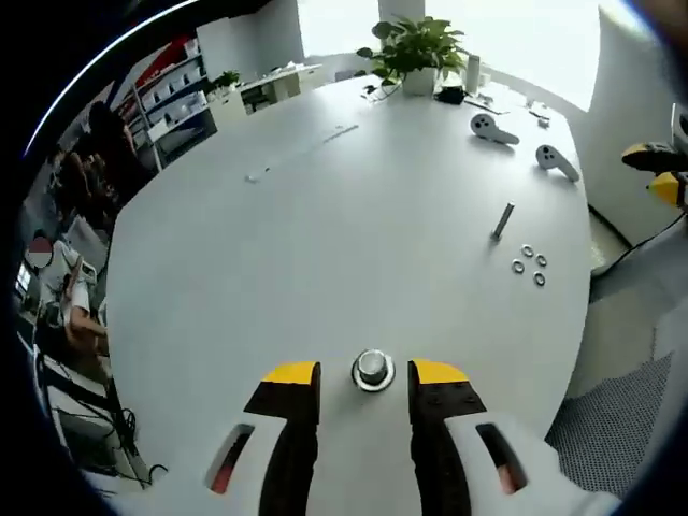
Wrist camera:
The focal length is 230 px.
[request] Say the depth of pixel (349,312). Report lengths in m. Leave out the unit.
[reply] 0.225
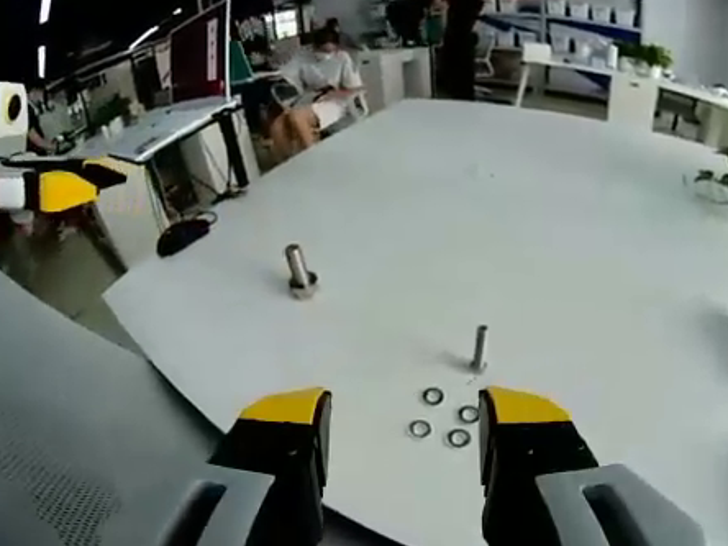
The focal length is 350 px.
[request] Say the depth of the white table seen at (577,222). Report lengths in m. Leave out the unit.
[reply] 0.457
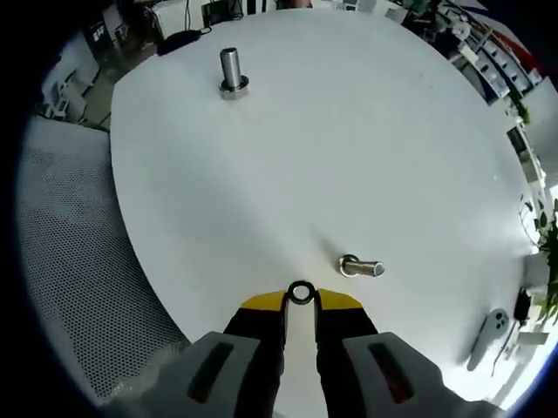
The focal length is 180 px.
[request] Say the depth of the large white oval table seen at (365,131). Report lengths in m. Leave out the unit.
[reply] 0.196
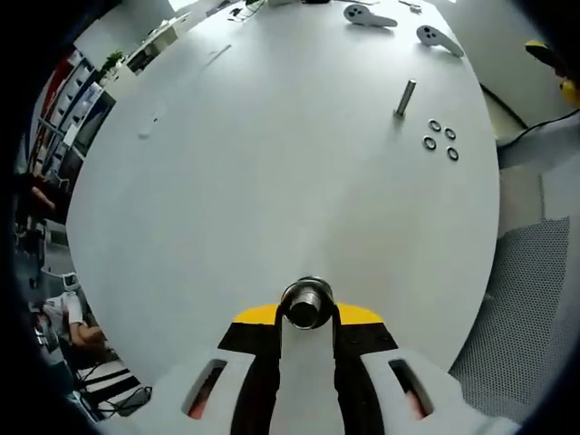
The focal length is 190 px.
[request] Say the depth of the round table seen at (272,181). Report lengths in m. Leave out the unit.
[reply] 0.191
